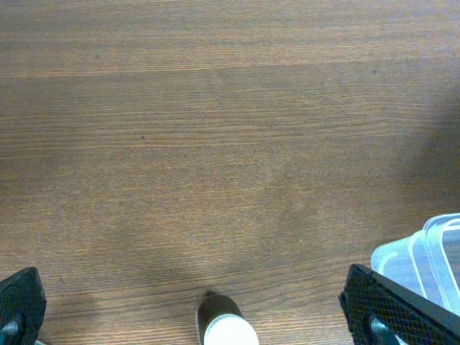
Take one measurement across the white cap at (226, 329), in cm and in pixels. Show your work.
Real span ≈ 2.7 cm
Edge pixels: (206, 329), (253, 329)
Span in the image = 253 - 206 = 47 px
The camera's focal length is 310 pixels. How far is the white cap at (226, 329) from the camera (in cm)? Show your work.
Distance from the camera = focal length * real span / span in the image = 310 * 2.7 / 47 = 17.8 cm
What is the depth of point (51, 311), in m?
0.279
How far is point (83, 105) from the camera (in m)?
0.361
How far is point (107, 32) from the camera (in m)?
0.404
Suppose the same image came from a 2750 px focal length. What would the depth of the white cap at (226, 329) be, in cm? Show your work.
Distance from the camera = focal length * real span / span in the image = 2750 * 2.7 / 47 = 158.0 cm
